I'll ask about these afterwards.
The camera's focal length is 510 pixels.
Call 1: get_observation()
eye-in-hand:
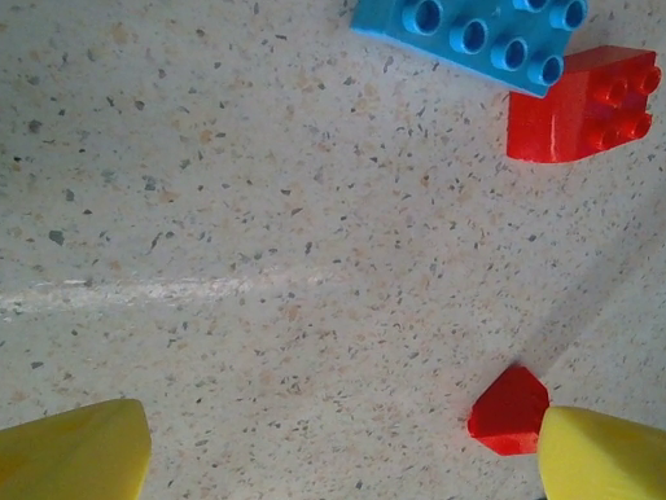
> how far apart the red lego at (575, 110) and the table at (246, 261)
11.9 cm
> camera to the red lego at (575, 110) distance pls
16.7 cm
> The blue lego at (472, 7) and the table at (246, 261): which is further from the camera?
The table
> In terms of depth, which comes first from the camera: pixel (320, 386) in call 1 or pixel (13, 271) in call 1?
Pixel (13, 271) in call 1
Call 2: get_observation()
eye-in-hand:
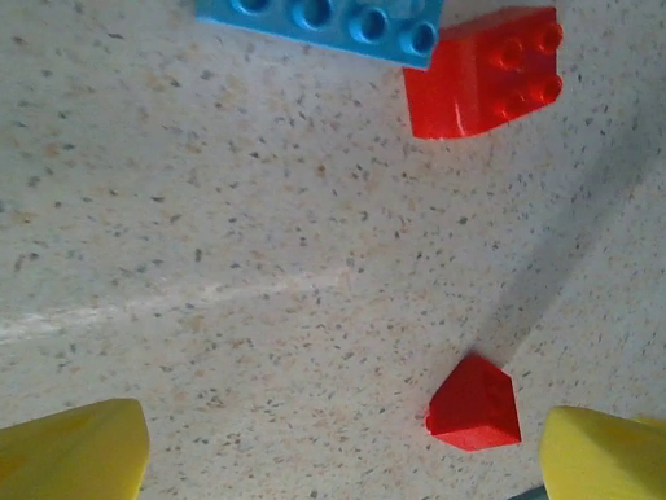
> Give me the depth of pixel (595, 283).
25.9 cm
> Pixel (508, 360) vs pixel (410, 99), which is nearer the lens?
Pixel (410, 99)
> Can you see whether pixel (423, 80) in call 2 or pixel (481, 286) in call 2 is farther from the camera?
Pixel (481, 286) in call 2
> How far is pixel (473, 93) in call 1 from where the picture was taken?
16.8 cm
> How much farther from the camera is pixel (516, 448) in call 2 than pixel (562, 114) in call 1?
12.0 cm
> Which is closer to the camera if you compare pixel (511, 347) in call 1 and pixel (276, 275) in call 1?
Pixel (276, 275) in call 1
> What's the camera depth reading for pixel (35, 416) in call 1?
15.0 cm
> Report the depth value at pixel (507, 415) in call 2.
22.8 cm
